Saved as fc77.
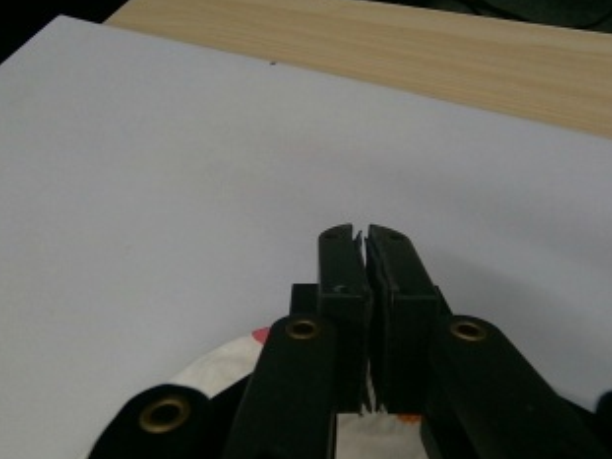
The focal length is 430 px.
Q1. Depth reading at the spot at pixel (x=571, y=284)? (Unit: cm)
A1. 14.3 centimetres

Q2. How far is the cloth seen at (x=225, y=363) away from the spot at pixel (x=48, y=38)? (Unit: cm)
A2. 29.8 centimetres

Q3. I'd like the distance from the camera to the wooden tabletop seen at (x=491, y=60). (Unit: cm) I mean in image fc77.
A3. 23.7 centimetres

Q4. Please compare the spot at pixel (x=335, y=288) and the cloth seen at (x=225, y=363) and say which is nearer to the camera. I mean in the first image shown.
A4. The spot at pixel (x=335, y=288)

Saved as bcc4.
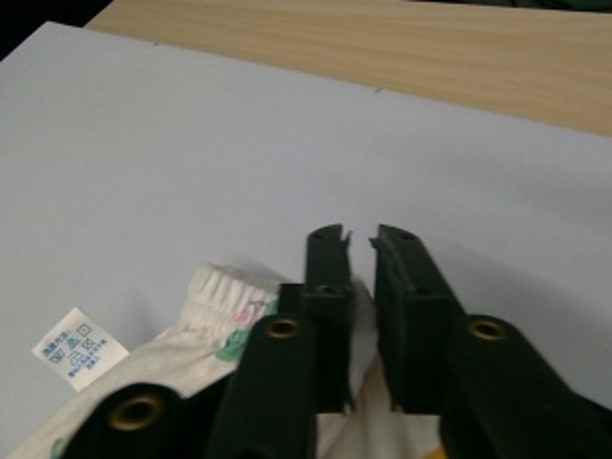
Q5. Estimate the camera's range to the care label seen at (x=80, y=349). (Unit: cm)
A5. 15.7 centimetres

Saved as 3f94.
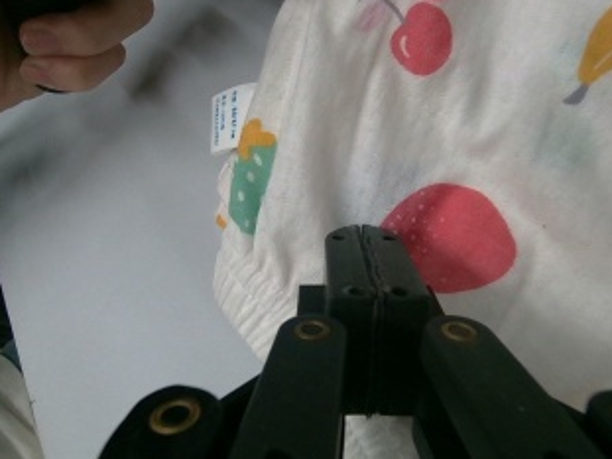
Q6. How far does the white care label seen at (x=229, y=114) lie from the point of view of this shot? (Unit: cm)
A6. 17.2 centimetres

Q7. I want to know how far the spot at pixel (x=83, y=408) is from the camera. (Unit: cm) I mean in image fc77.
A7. 15.9 centimetres

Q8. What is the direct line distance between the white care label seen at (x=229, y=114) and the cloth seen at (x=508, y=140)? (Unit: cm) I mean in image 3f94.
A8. 11.0 centimetres

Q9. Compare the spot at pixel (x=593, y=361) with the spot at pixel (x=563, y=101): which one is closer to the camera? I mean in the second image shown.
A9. The spot at pixel (x=593, y=361)

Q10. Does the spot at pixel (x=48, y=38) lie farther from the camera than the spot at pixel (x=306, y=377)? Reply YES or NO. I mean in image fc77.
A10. YES

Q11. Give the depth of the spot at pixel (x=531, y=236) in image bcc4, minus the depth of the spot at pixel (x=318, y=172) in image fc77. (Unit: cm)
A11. -5.4 centimetres

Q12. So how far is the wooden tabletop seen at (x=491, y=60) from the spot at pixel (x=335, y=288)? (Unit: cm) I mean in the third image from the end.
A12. 21.3 centimetres

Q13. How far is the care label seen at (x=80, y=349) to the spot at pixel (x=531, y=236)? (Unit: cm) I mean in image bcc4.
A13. 16.3 centimetres

